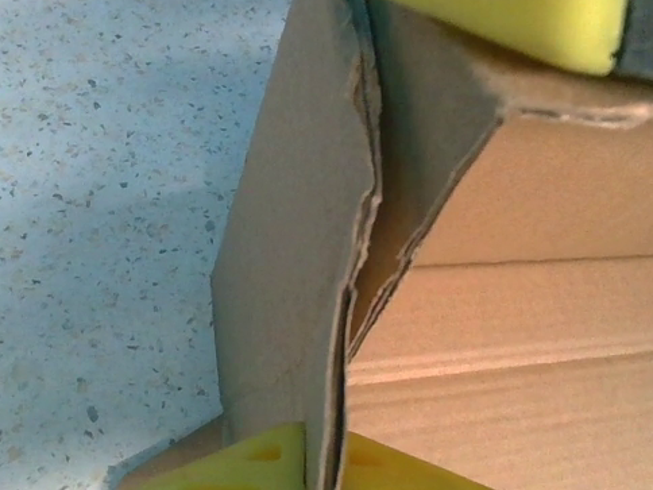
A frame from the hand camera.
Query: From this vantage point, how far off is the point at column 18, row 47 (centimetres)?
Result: About 22.6 centimetres.
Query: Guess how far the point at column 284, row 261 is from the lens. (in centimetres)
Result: Looks like 10.5 centimetres.
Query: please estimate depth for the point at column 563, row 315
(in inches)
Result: Its depth is about 9.6 inches.
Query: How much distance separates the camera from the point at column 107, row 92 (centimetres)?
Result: Looks like 23.0 centimetres.
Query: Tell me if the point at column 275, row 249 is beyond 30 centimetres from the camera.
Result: no
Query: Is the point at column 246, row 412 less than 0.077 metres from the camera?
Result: no
